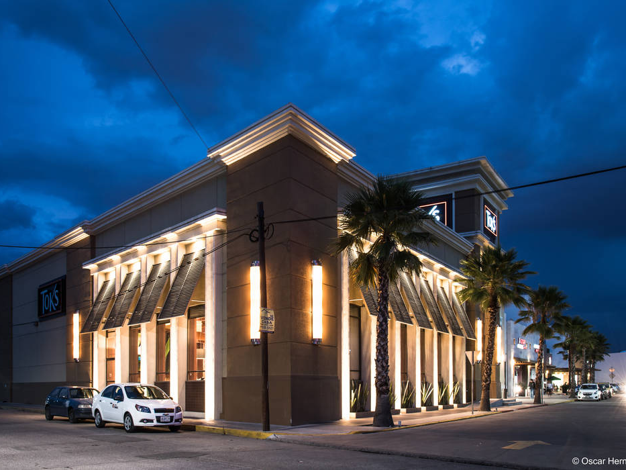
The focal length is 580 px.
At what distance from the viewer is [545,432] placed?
1998 cm

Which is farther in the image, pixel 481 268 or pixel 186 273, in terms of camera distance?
pixel 481 268

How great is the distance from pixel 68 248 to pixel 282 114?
72.9 feet

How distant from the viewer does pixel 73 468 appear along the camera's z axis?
1141 centimetres

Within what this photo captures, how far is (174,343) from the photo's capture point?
81.5 feet

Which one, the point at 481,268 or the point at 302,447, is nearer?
the point at 302,447

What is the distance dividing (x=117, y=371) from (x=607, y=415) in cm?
2490

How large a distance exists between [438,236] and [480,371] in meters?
12.0

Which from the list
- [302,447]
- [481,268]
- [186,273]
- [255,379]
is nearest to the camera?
[302,447]

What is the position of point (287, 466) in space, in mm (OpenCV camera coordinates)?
(-529, 4805, 11948)

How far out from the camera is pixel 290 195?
71.4 ft

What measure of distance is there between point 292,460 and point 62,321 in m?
29.1

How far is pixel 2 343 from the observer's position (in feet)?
153

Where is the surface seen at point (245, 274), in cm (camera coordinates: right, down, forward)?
(-269, 156, 2286)

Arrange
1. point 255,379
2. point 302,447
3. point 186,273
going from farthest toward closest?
point 186,273, point 255,379, point 302,447

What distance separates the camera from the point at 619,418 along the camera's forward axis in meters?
27.1

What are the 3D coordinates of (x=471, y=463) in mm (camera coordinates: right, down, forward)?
(3554, 5129, 12990)

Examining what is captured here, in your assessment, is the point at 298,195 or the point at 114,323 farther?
the point at 114,323

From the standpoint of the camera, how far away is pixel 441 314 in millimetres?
34315

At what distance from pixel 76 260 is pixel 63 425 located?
1564cm

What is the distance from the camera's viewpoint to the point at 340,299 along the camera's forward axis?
78.2ft

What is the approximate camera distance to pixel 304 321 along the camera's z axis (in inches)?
851

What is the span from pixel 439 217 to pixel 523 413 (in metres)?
17.5
